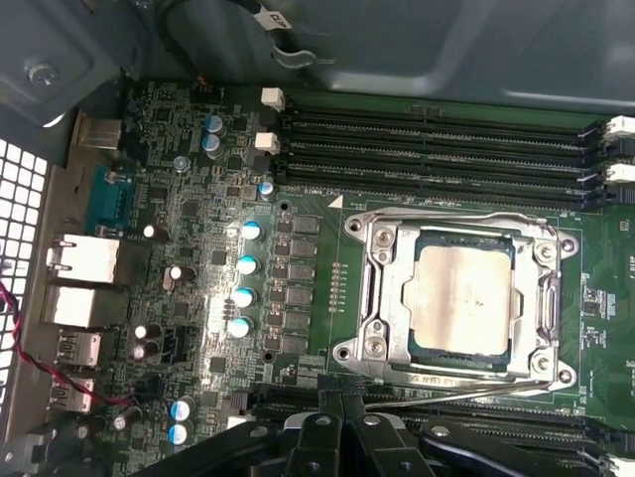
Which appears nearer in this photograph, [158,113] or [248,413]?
[248,413]

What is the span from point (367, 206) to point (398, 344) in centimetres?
6.2

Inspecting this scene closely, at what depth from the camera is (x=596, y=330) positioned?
16.9 cm

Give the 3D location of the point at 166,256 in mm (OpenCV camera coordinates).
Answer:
(-69, 6, 179)

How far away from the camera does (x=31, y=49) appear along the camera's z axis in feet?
0.360

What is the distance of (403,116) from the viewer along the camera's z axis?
0.591ft

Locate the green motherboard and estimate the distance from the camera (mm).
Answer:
[317,213], 179 mm

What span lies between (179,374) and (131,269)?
50 millimetres

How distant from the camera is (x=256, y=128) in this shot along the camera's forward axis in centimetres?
18.4

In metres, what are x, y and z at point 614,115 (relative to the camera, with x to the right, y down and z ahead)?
(0.141, -0.060, 0.183)

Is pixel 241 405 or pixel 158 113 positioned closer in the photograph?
pixel 241 405

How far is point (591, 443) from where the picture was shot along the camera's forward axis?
6.21 inches

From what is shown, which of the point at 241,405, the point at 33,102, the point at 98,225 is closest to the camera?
the point at 33,102

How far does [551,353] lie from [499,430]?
3.9 cm

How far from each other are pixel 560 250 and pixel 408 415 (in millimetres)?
96

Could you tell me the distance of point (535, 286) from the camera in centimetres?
16.6

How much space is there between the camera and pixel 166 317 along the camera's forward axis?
17.5cm

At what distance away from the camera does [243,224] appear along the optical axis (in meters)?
0.179
